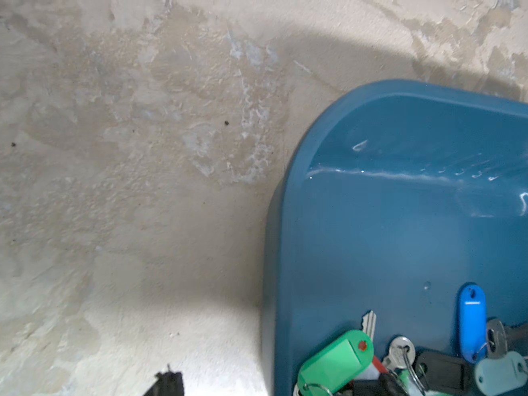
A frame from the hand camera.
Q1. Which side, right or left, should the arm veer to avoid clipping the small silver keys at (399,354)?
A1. left

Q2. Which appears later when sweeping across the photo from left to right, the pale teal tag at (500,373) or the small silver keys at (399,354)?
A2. the pale teal tag

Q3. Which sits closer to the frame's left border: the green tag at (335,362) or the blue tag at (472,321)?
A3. the green tag

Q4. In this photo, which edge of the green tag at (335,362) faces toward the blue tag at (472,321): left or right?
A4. right

